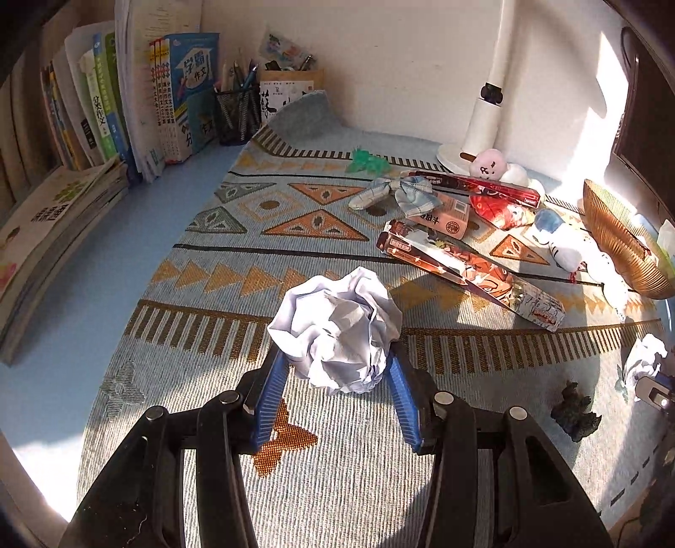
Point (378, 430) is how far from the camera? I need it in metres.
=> 0.111
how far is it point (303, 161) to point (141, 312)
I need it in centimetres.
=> 25.2
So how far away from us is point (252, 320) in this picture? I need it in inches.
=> 5.9
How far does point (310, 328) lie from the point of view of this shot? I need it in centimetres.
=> 9.9
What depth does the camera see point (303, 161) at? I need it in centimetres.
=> 30.0
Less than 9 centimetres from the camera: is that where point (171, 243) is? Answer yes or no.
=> No
